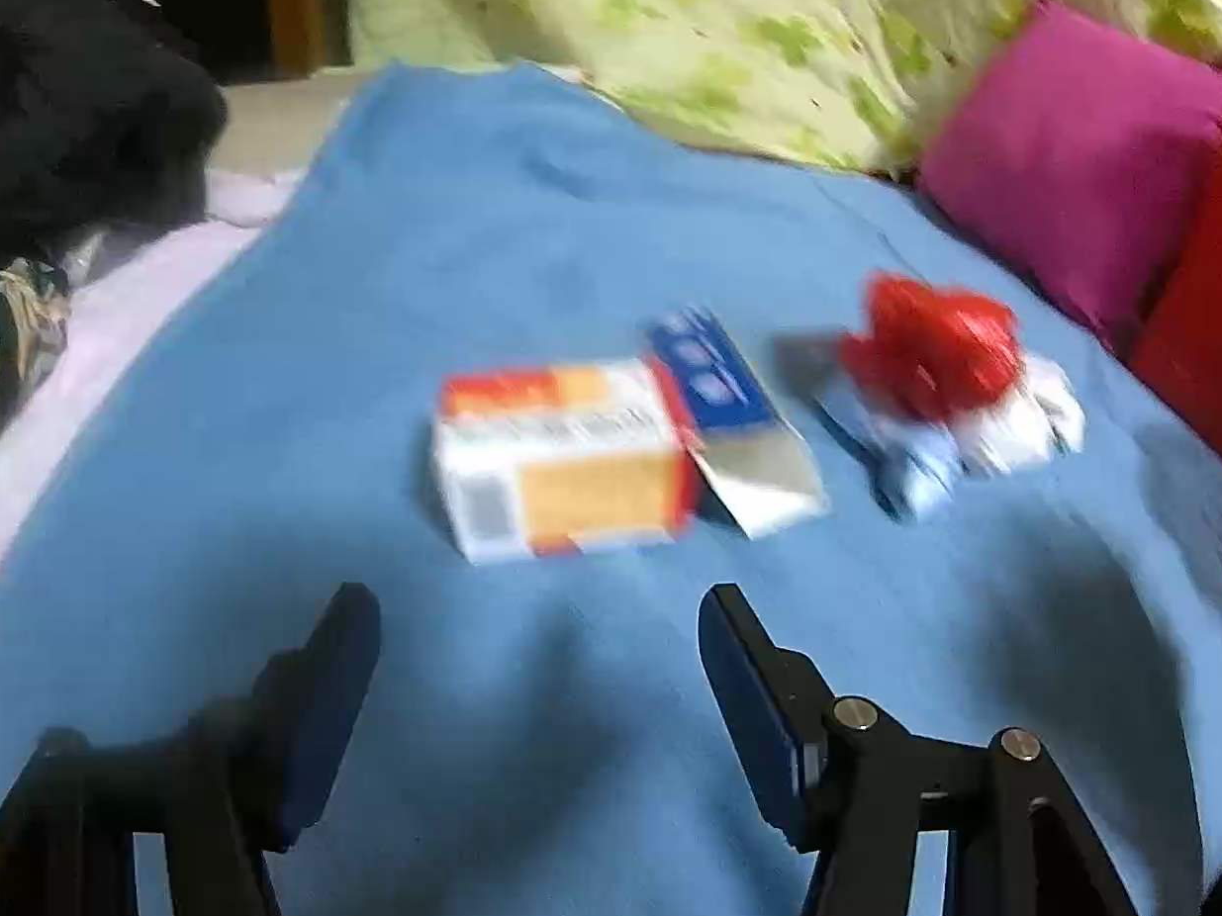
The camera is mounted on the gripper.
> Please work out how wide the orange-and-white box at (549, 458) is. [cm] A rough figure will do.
approx. 8 cm
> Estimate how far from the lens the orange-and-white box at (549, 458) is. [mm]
approx. 187 mm
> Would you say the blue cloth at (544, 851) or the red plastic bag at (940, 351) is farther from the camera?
the red plastic bag
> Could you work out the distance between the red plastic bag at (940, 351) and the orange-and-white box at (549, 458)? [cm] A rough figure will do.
approx. 16 cm
